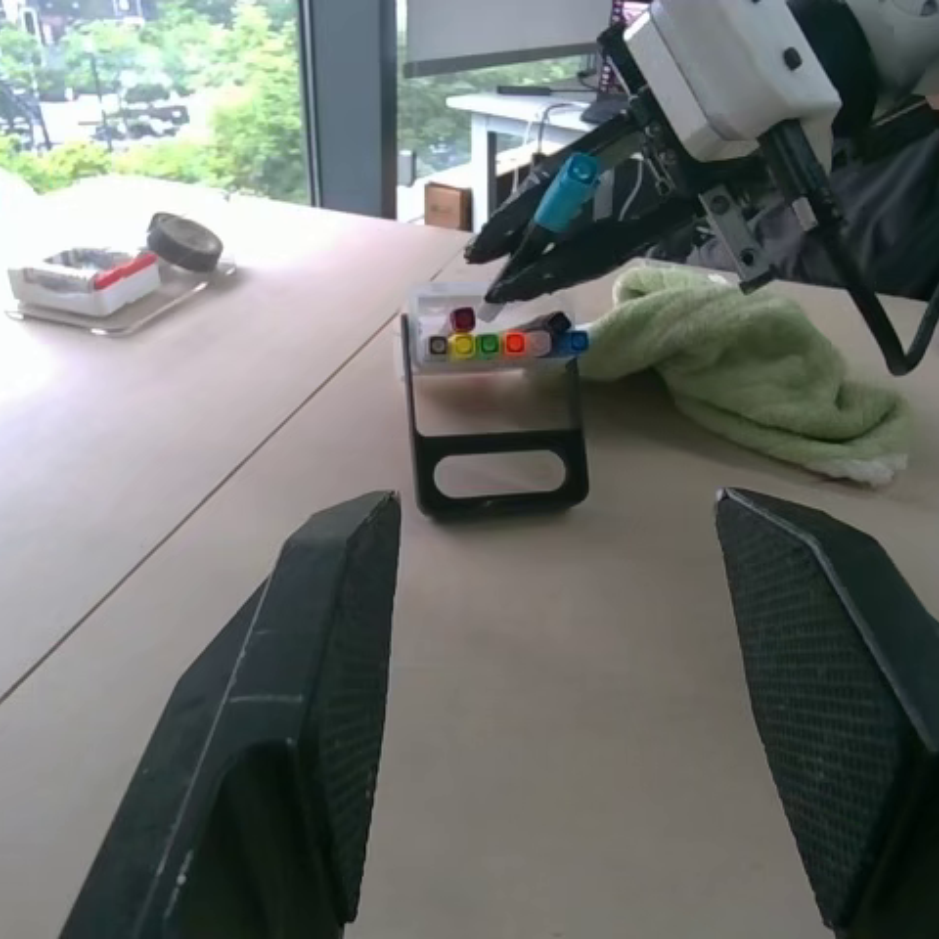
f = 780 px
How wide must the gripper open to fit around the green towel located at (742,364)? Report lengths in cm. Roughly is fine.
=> Around 8 centimetres.
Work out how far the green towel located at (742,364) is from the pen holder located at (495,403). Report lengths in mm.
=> Around 128 millimetres.
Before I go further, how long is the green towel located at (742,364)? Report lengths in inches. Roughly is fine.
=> Around 6 inches.
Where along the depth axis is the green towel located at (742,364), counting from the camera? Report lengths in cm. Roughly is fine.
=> Around 40 centimetres.
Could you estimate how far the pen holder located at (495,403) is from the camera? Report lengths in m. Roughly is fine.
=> Around 0.41 metres.
